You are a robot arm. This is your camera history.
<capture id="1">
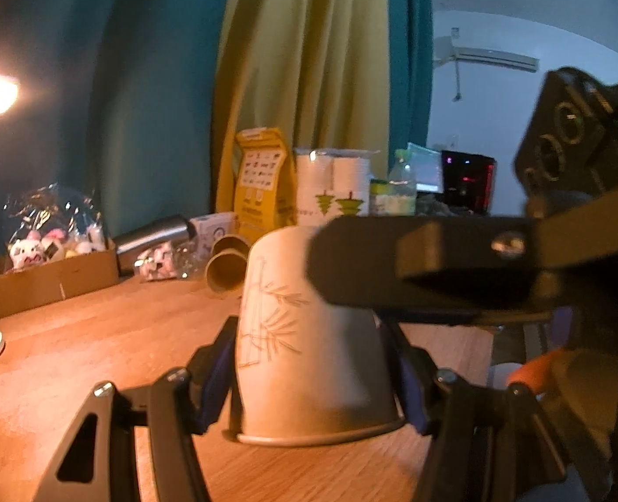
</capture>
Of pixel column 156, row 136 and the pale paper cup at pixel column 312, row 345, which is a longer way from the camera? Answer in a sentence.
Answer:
As for pixel column 156, row 136 and the pale paper cup at pixel column 312, row 345, the farther away is pixel column 156, row 136.
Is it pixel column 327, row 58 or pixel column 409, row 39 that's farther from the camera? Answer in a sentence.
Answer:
Depth comparison of pixel column 327, row 58 and pixel column 409, row 39: the farther is pixel column 409, row 39.
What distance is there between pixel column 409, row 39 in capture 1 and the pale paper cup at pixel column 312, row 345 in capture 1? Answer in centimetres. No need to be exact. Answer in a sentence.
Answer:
The 3D distance between pixel column 409, row 39 in capture 1 and the pale paper cup at pixel column 312, row 345 in capture 1 comes to 161 centimetres.
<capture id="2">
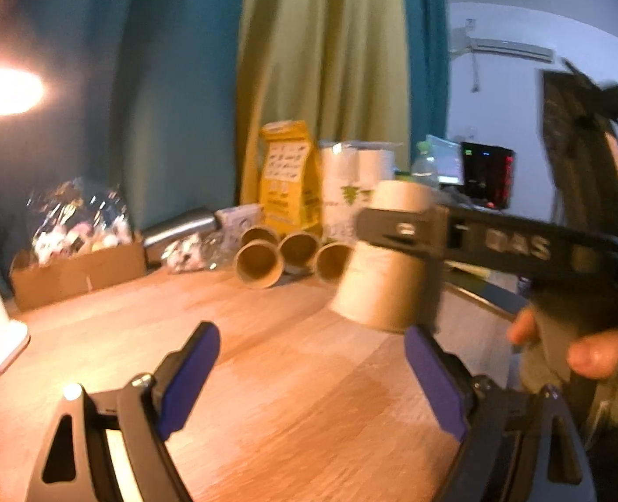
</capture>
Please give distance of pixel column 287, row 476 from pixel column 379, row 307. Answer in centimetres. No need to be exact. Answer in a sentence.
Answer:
The vector from pixel column 287, row 476 to pixel column 379, row 307 has a length of 13 centimetres.
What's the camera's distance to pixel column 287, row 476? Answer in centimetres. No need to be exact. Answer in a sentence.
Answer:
From the look of it, pixel column 287, row 476 is 13 centimetres from the camera.
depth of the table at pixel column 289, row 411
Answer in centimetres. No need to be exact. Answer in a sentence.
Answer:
The estimated depth of the table at pixel column 289, row 411 from the camera is 19 centimetres.
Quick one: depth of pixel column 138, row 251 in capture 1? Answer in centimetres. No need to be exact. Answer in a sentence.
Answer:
From the lens, pixel column 138, row 251 in capture 1 is about 40 centimetres away.
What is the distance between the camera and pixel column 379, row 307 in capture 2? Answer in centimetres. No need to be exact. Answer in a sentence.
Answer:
Measured from the camera, pixel column 379, row 307 in capture 2 is 13 centimetres away.
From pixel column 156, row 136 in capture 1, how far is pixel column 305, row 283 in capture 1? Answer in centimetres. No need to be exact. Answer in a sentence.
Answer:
A string stretched from pixel column 156, row 136 in capture 1 to pixel column 305, row 283 in capture 1 would measure 50 centimetres.
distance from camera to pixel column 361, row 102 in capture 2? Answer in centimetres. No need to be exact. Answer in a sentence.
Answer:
The estimated depth of pixel column 361, row 102 in capture 2 from the camera is 79 centimetres.
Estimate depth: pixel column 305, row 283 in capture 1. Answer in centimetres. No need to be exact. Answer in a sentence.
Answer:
The camera sees pixel column 305, row 283 in capture 1 at a depth of 9 centimetres.
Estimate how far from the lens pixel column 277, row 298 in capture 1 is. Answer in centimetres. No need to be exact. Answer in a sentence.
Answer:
The distance from the camera to pixel column 277, row 298 in capture 1 is 9 centimetres.
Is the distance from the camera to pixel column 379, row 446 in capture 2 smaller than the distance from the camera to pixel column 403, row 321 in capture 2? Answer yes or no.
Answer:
No.
